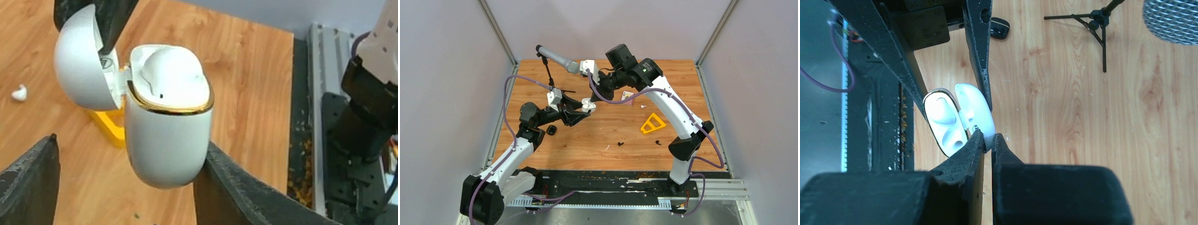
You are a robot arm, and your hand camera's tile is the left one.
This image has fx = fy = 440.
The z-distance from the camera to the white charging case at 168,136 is 113 mm.
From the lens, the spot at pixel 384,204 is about 547 mm away.
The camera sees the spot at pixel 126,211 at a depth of 457 mm.
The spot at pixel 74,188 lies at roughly 460 mm from the camera.
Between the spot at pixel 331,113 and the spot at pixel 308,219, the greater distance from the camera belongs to the spot at pixel 331,113.
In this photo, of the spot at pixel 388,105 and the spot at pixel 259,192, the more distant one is the spot at pixel 388,105.
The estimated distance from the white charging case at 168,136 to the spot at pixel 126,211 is 364 mm.
